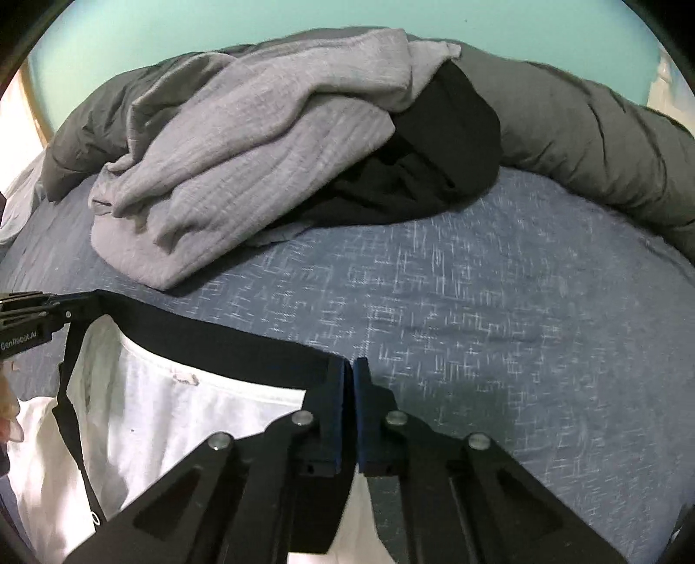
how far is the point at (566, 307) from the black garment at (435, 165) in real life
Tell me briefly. Approximately 8.2 inches.
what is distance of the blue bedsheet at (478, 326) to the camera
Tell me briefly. Looks like 7.7 inches.
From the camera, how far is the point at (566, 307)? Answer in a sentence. I'd say 7.9 inches.
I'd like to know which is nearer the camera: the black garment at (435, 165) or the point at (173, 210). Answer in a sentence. The point at (173, 210) is closer to the camera.
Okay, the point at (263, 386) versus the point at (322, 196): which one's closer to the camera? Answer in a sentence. The point at (263, 386) is the nearer one.
